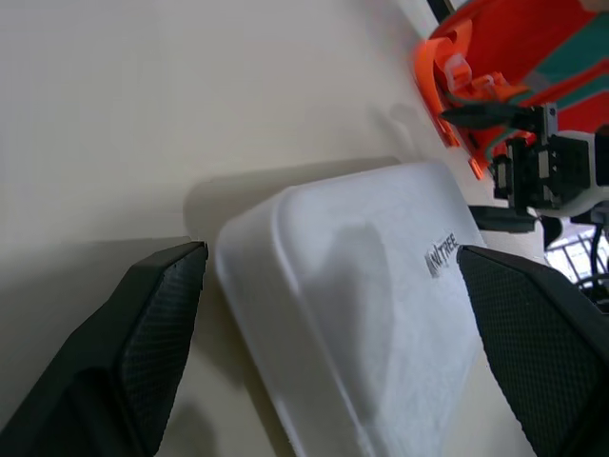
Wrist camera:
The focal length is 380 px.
Determine whether the spot at (432, 117) is located at a distance greater than 65 cm from the camera.
nope
quick q: the spot at (348, 370) under 20 cm from the cam?
yep
How far apart are the spot at (450, 193) and the spot at (454, 57) in real space, point to point, in centimetres?
approx. 26.1 cm
quick check: the spot at (356, 328) or the spot at (450, 193) closer to cam?
the spot at (356, 328)
From the camera's point of view, how much farther is the spot at (454, 57) than the spot at (173, 194), in centimetres?
approx. 29.3 cm
